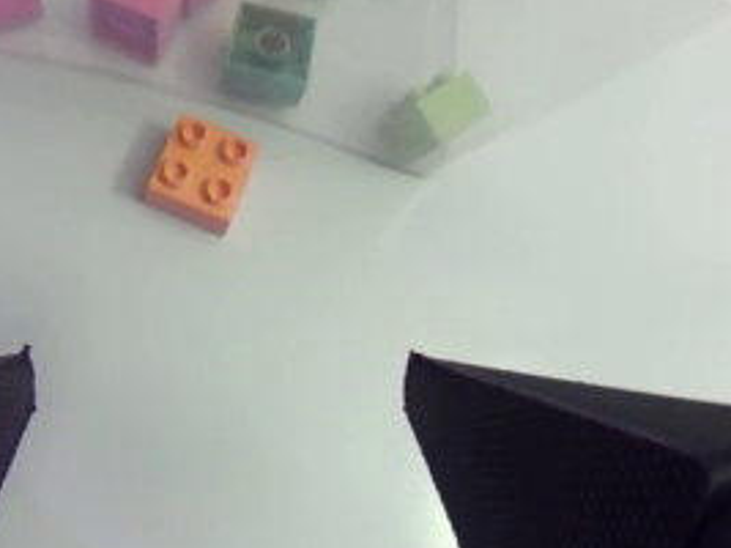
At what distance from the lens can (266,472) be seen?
211mm

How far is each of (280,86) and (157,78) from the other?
0.050 m

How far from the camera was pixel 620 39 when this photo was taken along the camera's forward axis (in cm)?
14.2

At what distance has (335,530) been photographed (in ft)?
0.706

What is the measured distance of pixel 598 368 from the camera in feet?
0.891

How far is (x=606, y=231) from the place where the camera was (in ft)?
0.953

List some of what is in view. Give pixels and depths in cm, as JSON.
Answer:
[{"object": "orange brick", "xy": [201, 173], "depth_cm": 20.6}]

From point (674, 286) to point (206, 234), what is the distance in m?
0.238

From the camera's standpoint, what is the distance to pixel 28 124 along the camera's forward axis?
0.205 metres

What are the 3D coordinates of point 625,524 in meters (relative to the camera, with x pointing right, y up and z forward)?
(0.028, -0.026, 0.058)

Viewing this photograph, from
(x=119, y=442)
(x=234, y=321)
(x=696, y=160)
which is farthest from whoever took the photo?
(x=696, y=160)

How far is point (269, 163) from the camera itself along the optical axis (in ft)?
0.776

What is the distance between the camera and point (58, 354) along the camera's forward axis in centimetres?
19.3

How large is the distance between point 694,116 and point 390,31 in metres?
0.267

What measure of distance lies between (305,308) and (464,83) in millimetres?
98

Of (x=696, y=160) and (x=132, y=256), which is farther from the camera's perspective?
(x=696, y=160)

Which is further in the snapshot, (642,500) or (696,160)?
(696,160)

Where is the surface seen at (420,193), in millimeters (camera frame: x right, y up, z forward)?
(23, 33, 257)
